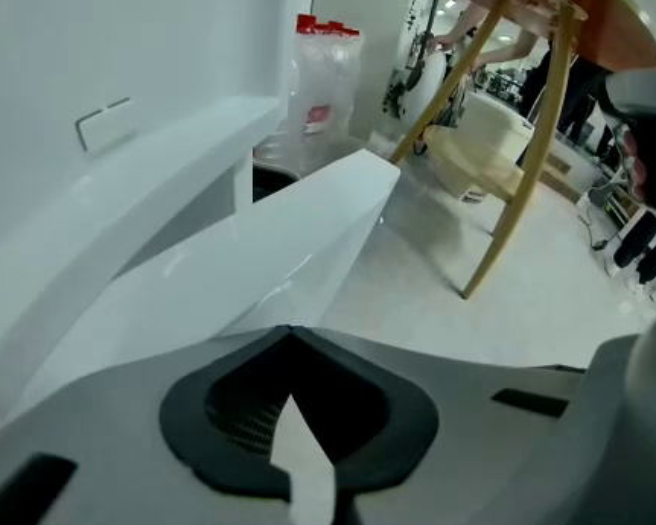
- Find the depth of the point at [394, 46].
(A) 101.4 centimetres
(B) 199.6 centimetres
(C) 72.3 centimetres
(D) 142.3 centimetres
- (C) 72.3 centimetres
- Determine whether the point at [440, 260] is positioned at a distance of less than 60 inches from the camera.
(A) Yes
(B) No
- (A) Yes
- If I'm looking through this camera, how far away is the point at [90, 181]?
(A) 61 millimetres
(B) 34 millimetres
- (A) 61 millimetres
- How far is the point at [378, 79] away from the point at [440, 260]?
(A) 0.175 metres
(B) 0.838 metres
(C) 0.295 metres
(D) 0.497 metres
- (B) 0.838 metres
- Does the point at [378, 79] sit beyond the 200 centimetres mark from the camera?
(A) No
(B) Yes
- (A) No
